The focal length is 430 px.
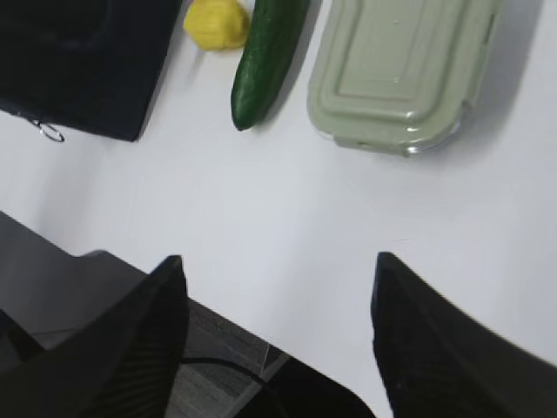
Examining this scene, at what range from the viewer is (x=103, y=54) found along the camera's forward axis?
40.1cm

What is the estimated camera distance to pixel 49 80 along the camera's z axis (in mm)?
376

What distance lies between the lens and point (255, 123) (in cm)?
37.0

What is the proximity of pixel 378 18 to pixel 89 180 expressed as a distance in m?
0.394

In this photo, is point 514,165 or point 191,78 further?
point 191,78

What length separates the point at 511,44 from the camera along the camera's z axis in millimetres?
279

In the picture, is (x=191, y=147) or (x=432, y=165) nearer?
(x=432, y=165)

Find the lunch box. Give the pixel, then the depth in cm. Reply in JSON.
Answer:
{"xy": [395, 74], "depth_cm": 25.9}

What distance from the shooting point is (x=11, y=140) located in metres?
0.640

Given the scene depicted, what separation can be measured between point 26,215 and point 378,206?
502 millimetres

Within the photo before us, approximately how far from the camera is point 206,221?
40.3cm

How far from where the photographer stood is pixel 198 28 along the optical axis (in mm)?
391

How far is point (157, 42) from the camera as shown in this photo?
17.58 inches

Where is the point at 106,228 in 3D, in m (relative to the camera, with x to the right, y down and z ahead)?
(-0.197, 0.040, 0.487)

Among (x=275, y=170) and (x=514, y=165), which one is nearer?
(x=514, y=165)

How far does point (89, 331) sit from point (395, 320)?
0.210 feet

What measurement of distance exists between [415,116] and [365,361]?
0.172 m

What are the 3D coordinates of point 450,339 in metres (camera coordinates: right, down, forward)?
(0.030, 0.026, 0.077)
